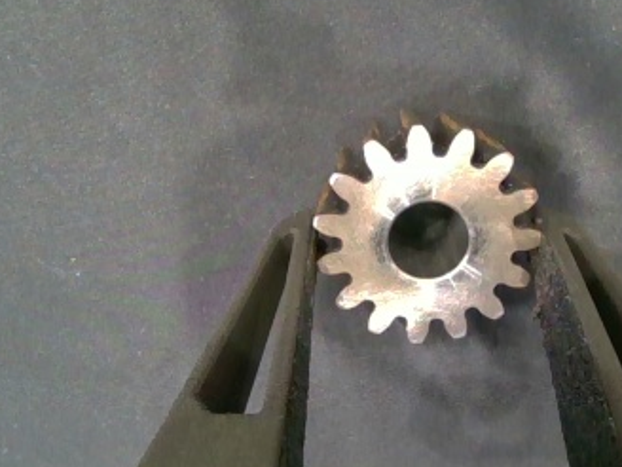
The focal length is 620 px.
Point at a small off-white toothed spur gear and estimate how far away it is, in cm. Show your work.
Location: (429, 183)
Edge pixels: (414, 126), (439, 320)
Size in the image = sqrt((439 - 414)^2 + (320 - 126)^2) = 196 px
Real size: about 4.0 cm
Depth = focal length * real size / size in the image = 620 * 4.0 / 196 = 12.7 cm
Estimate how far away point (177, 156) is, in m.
0.130
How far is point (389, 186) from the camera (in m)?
0.118
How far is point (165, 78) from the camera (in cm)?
12.5
